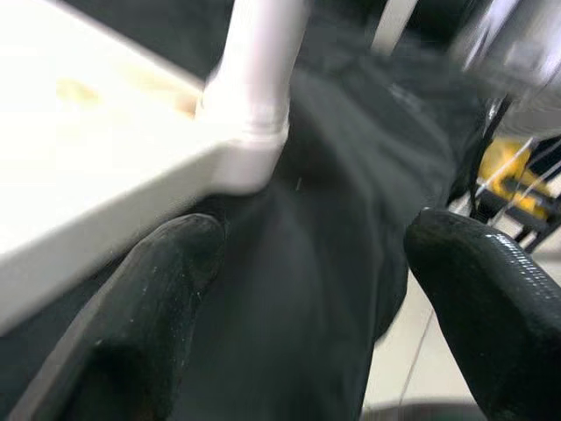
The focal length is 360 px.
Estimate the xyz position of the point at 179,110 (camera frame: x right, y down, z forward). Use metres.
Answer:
(-0.058, -0.055, 0.198)

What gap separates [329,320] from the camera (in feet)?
0.507

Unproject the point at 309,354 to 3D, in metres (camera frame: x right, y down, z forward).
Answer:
(0.010, 0.057, 0.139)

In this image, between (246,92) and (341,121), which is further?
(341,121)

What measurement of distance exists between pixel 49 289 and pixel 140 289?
3.32 inches

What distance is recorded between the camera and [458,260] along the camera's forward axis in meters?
0.076

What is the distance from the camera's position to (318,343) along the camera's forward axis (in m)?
0.145

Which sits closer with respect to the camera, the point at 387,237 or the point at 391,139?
the point at 387,237

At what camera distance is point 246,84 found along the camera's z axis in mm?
171

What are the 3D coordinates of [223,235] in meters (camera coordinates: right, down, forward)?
(-0.017, 0.007, 0.102)

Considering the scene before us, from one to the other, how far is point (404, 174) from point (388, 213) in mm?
60

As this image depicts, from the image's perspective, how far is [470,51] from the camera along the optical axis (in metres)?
0.142

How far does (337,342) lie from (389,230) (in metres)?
0.088

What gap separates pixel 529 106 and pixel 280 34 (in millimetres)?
135

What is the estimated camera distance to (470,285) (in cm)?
7.1

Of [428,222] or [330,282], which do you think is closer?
[428,222]

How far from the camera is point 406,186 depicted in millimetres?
259

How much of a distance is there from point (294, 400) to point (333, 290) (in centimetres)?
5.5

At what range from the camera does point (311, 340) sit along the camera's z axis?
0.472ft

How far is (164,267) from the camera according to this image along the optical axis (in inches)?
2.67

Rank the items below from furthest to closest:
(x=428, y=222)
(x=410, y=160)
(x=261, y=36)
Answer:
(x=410, y=160) → (x=261, y=36) → (x=428, y=222)

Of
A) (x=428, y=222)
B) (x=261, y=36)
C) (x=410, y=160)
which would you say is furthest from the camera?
(x=410, y=160)
